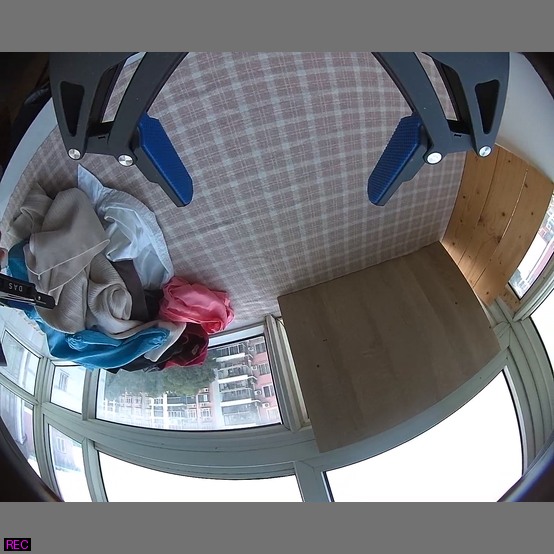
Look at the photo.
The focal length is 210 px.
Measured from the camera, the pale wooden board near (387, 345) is 0.427 m away.
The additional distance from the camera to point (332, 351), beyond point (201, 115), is 0.216 m.
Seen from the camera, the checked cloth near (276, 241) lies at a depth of 0.439 m.
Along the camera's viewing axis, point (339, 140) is 0.307 m out.
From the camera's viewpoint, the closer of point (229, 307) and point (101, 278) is point (101, 278).
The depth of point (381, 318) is 0.469 m.
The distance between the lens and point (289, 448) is 0.351 m.
